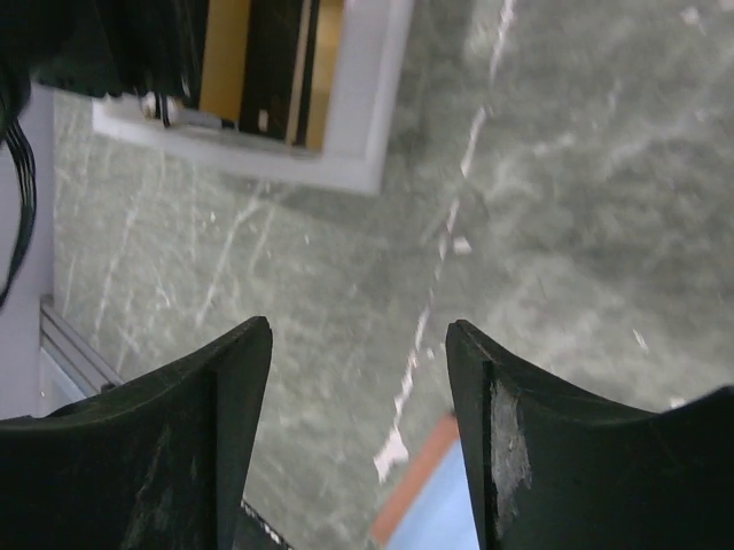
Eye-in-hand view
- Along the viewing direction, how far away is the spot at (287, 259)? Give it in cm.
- Approx. 29.7 cm
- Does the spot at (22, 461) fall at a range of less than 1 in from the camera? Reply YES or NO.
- NO
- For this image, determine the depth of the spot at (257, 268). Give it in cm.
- Approx. 31.6 cm
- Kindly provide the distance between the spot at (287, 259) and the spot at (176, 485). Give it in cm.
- Approx. 22.2 cm
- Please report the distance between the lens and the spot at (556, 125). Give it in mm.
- Approx. 189 mm
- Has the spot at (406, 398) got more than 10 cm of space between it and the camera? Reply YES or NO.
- YES
